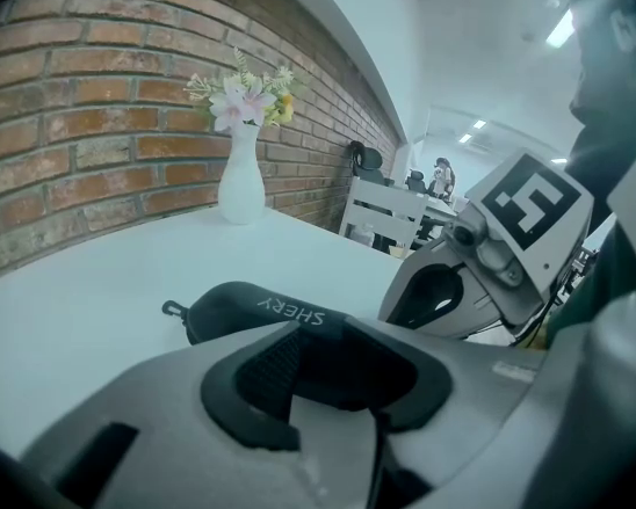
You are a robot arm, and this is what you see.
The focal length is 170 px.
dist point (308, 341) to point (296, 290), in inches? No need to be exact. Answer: 5 inches
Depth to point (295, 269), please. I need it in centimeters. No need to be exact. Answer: 26 centimeters
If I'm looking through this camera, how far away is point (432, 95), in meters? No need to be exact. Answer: 1.69 meters
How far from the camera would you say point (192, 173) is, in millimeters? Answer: 333 millimeters
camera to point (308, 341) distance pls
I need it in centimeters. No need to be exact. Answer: 11 centimeters
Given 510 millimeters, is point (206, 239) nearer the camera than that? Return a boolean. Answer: True
